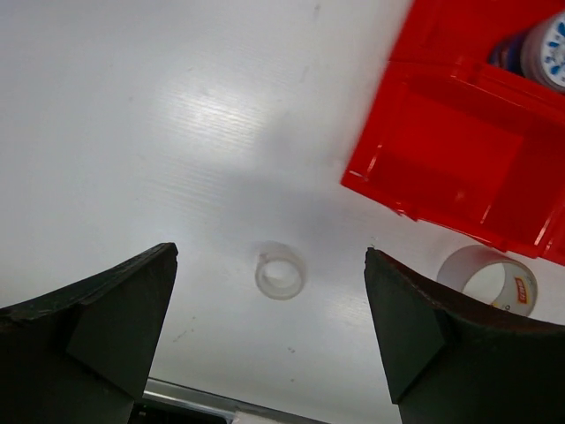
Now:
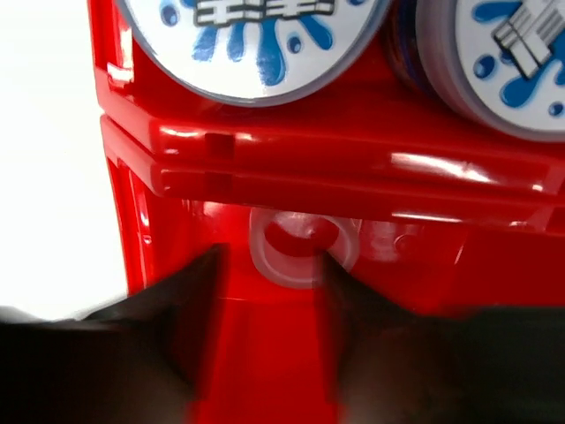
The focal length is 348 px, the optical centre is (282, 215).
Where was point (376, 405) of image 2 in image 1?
on the gripper
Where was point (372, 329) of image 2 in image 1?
on the gripper
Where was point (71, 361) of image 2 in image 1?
on the gripper
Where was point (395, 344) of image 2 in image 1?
on the gripper
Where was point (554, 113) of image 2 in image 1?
out of view
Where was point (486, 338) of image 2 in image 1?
on the gripper
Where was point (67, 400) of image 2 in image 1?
on the gripper
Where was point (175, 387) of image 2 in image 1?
on the gripper
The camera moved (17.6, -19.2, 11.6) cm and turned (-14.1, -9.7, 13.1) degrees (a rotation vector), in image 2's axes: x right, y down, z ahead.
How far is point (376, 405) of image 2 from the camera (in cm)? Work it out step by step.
In image 1: it moves with the camera, so can't triangulate
Depth ~ 7.7 cm
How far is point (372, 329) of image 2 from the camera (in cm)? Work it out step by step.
In image 1: it moves with the camera, so can't triangulate
Depth ~ 8.0 cm
